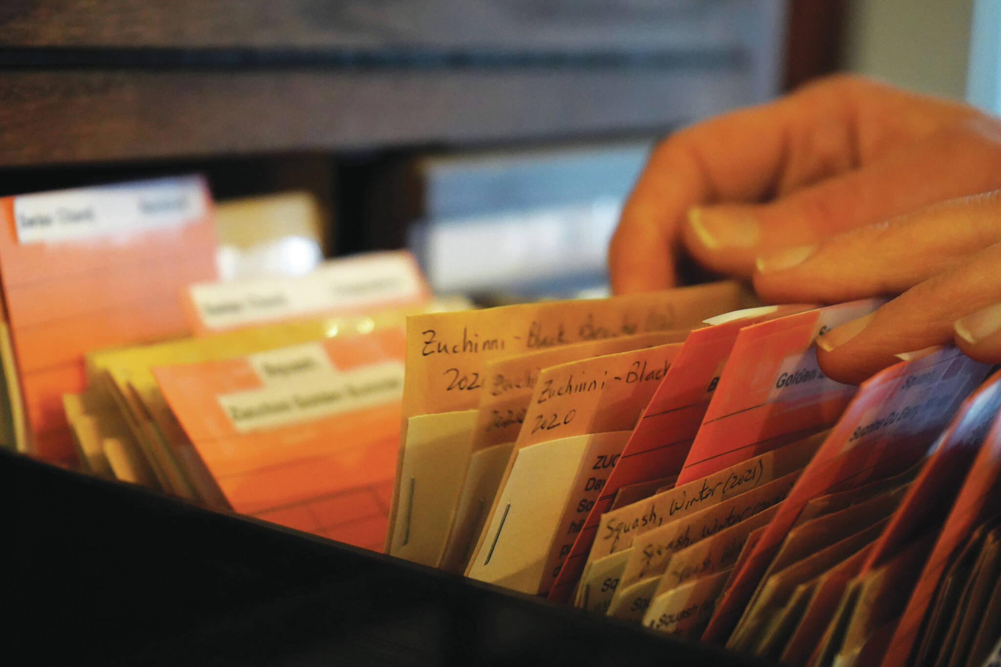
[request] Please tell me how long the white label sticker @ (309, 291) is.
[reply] Roughly 64 millimeters.
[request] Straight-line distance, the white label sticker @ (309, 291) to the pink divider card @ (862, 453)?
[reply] Roughly 162 millimeters.
